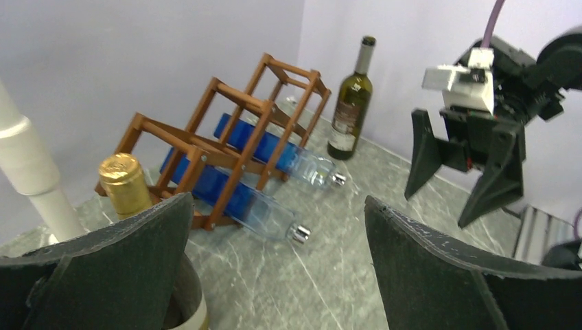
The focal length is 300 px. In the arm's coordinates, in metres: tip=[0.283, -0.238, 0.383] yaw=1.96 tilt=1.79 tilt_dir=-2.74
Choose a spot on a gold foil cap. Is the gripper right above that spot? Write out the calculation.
Gold foil cap: at (122, 179)
Spot straight below the gripper: below the picture
Offset right in the picture: about -0.112 m
Offset up in the picture: about 0.054 m
Picture right, in the arm's axes = (cos(yaw), sin(yaw)) = (cos(1.96), sin(1.96)) = (-0.379, 0.925)
Picture up, in the arm's axes = (-sin(yaw), cos(yaw)) = (-0.925, -0.379)
Move = offset right * picture right + offset up * picture up = -0.112 * (-0.379, 0.925) + 0.054 * (-0.925, -0.379) = (-0.008, -0.124) m
New position = tip + move = (0.283, -0.238) + (-0.008, -0.124) = (0.275, -0.362) m
Distance to move = sqrt((-0.008)^2 + (-0.124)^2) = 0.124 m
Lined up (within 0.02 m)? 0.124 >= 0.02, so no
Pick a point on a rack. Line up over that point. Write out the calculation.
Rack: at (206, 152)
Spot straight below the gripper: below the picture
Offset right in the picture: about -0.092 m
Offset up in the picture: about 0.201 m
Picture right, in the arm's axes = (cos(yaw), sin(yaw)) = (cos(1.96), sin(1.96)) = (-0.379, 0.925)
Picture up, in the arm's axes = (-sin(yaw), cos(yaw)) = (-0.925, -0.379)
Move = offset right * picture right + offset up * picture up = -0.092 * (-0.379, 0.925) + 0.201 * (-0.925, -0.379) = (-0.151, -0.161) m
New position = tip + move = (0.283, -0.238) + (-0.151, -0.161) = (0.132, -0.399) m
Distance to move = sqrt((-0.151)^2 + (-0.161)^2) = 0.221 m
Lined up before the move (within 0.02 m)? 0.221 >= 0.02, so no
